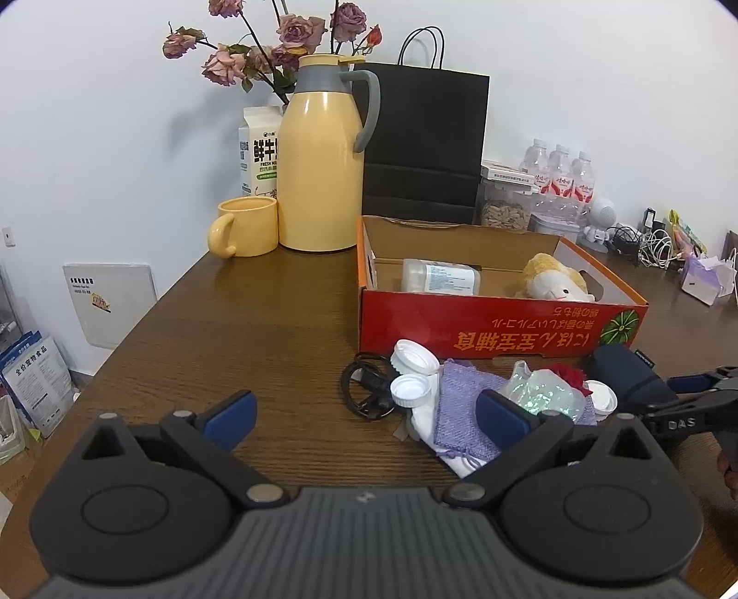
Checking: how far is the yellow jug near (321, 161) from my camera right now?
465 mm

Which is at less depth: the red cardboard box near (503, 332) or the purple knit pouch near (461, 415)?
The purple knit pouch

the yellow mug near (245, 228) vs the plush toy near (556, 281), which is further away
The yellow mug

What's the distance between the red cardboard box near (503, 332) and the yellow mug near (245, 228)?
386 mm

In this photo, does pixel (196, 177) lie less than 450 mm from the point the shot was taken from? (yes/no)
No

Given 300 mm, is the milk carton near (258, 152) nearer the camera than that? (yes/no)
No

what is distance of the black paper bag near (425, 143) to the camera
580 mm

Looking at this photo, what's the depth of pixel (380, 346)?
307 mm

